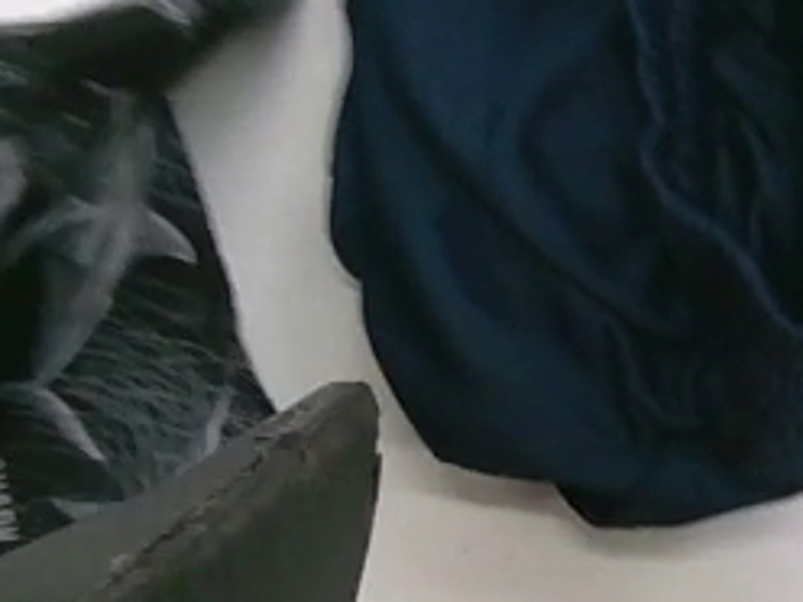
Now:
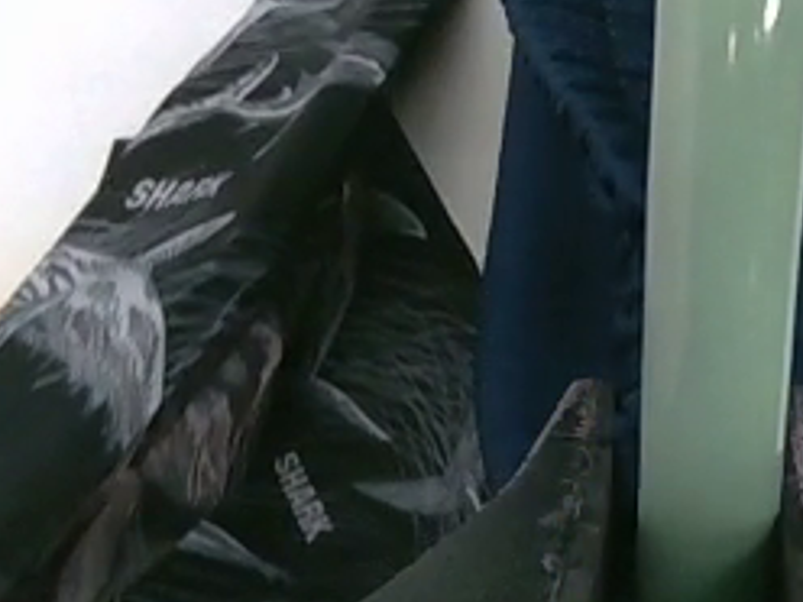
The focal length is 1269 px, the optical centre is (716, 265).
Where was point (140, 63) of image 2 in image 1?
out of view
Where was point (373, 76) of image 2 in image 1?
[172, 15]
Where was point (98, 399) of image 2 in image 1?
out of view
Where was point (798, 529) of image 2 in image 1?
on the gripper
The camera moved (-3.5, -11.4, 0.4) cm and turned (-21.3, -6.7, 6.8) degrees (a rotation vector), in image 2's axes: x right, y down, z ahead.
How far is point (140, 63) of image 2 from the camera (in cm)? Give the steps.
In image 1: out of view, so can't triangulate
Depth by eye ≈ 37.1 cm
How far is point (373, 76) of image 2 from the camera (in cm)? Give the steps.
In image 1: (172, 15)
Lens distortion: small
Without the rotation = (172, 15) rotated by (21.3, 6.7, -6.8) degrees = (219, -444)
Disparity in y = -444 - 76 = -520 px
Pixels from centre = -444 - 265 = -709 px
Depth = (focal length * move down - pixels from centre * move ahead) / disparity = (1269 * (-11.4) - (-709) * 0.4) / (-520) = (-14466.6 - (-283.6)) / (-520) = -14183 / (-520) = 27.3 cm
